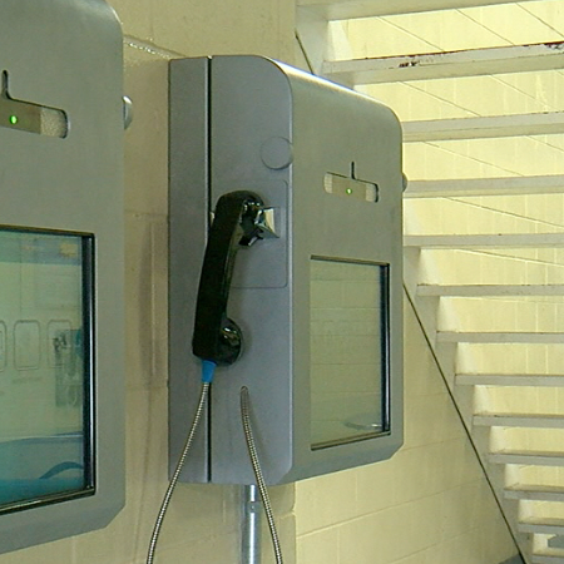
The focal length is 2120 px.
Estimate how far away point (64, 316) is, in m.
1.87
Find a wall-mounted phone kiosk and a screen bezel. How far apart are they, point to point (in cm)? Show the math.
Wall-mounted phone kiosk: at (286, 271), depth ~ 219.1 cm
Screen bezel: at (85, 379), depth ~ 189.2 cm
Difference across the image ~ 23.1 cm
Depth difference = 219.1 - 189.2 = 29.9 cm
Distance = sqrt(difference across the image**2 + depth difference**2) = sqrt(23.1**2 + 29.9**2) = 37.8 cm
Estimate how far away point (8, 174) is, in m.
1.74
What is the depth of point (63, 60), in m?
1.81
